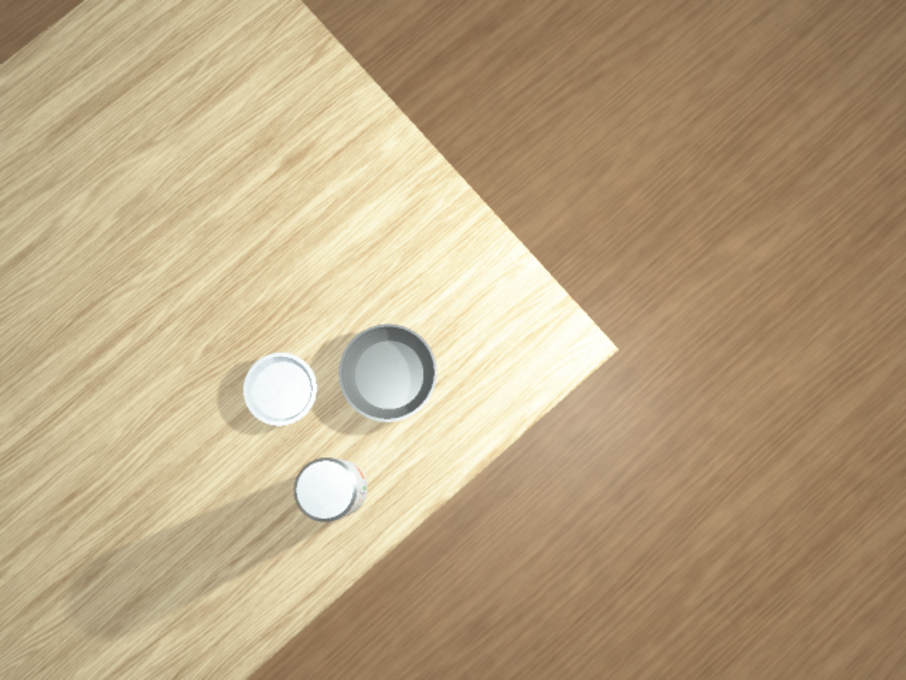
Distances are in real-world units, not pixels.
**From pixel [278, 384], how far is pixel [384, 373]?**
12.6 centimetres.

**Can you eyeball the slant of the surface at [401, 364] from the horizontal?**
0 degrees.

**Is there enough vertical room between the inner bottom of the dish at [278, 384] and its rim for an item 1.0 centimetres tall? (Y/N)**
Y.

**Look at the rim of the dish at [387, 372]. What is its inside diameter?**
10.8 centimetres.

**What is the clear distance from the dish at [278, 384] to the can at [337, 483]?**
5.8 centimetres.

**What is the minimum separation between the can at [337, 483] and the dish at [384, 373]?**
5.4 centimetres.

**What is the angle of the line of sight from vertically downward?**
9 degrees.

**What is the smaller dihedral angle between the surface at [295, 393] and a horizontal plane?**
0 degrees.

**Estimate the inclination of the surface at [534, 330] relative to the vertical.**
90 degrees.

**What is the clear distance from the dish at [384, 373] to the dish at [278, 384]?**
2.9 centimetres.

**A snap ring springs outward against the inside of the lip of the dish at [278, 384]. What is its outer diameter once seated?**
7.6 centimetres.

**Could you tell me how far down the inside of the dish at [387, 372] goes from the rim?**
2.3 centimetres.

